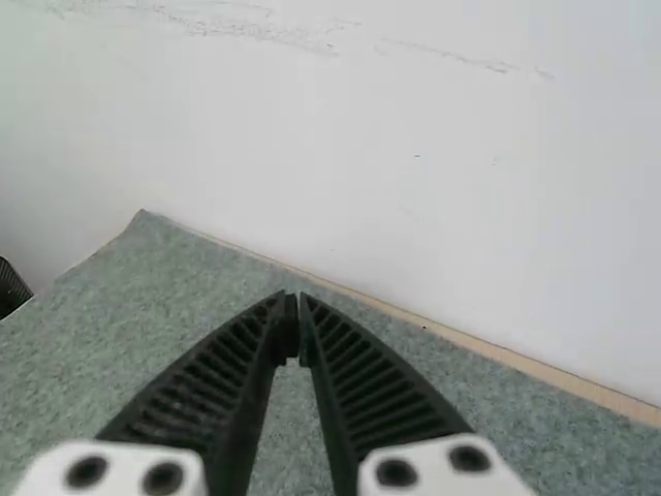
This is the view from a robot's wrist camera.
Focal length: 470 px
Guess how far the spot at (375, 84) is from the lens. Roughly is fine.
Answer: 29 cm.
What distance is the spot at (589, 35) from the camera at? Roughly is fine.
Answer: 22 cm.
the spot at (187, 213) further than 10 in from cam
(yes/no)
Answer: Yes.
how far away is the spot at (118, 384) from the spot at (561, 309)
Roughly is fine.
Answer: 34 cm.
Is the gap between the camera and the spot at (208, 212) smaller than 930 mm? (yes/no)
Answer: Yes.
